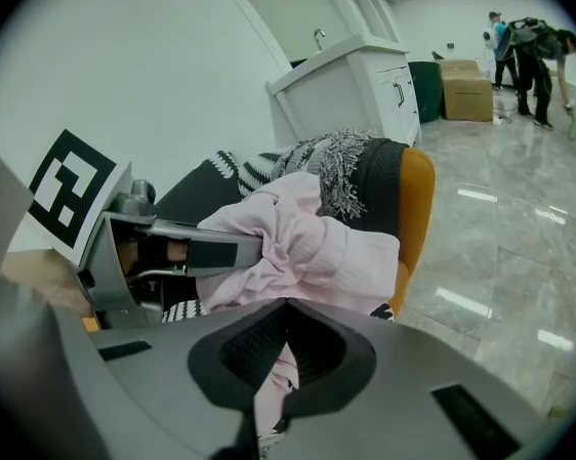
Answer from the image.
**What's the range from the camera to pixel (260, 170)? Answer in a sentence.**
Pixel (260, 170) has a depth from the camera of 404 mm.

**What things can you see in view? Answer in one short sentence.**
I can see a gripper, a black-and-white marker, pink fabric, an orange and black chair, patterned black-and-white fabric, a white cabinet, a cardboard box, a dark green bin and people on a shiny tiled floor.

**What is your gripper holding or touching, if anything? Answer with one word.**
Fabric

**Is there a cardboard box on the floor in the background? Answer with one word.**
Yes

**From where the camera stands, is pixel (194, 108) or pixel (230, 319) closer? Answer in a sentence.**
Comparing pixel (194, 108) and pixel (230, 319), the smaller distance from the camera belongs to pixel (230, 319).

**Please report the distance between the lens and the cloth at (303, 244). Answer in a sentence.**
Seen from the camera, the cloth at (303, 244) lies at a depth of 130 mm.

